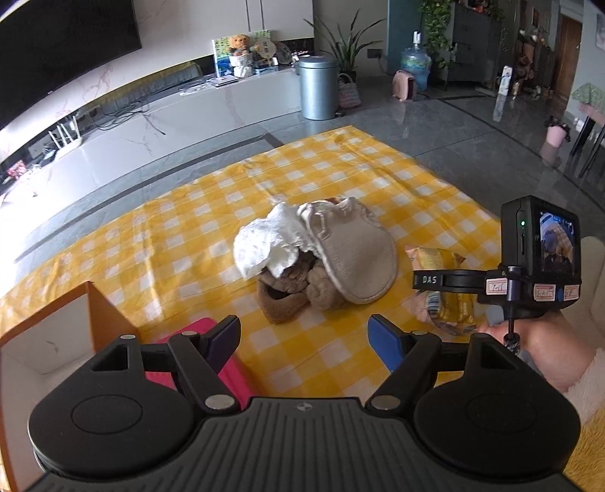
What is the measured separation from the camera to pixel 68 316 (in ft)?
0.778

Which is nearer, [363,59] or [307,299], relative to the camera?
[307,299]

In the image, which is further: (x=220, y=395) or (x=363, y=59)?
(x=363, y=59)

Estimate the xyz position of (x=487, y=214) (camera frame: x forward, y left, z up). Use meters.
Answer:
(0.425, -0.328, 0.068)

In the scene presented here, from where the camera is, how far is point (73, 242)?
40.94 inches

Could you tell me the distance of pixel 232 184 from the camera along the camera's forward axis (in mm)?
510

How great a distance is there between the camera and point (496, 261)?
359mm

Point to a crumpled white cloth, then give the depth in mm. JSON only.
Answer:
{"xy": [265, 246], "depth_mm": 300}

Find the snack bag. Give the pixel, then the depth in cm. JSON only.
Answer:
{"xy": [454, 307], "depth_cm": 26.2}

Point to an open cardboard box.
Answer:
(49, 341)

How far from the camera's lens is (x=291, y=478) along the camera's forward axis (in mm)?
41

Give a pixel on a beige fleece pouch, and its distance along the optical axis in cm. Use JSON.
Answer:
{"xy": [356, 261], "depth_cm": 31.5}

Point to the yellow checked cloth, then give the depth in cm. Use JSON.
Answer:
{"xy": [340, 170], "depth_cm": 51.2}

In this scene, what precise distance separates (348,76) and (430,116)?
623mm

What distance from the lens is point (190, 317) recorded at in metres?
0.327

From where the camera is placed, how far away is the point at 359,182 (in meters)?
0.490

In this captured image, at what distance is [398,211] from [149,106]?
1.551 meters

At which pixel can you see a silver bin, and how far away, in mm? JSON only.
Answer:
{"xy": [318, 87], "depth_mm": 1437}

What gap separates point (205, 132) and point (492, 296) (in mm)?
1661

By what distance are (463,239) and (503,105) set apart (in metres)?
2.842

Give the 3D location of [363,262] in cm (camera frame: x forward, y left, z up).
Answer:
(32.4, -6.9, -1.1)

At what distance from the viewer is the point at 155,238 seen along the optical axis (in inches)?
16.70

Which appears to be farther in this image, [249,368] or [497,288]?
[249,368]
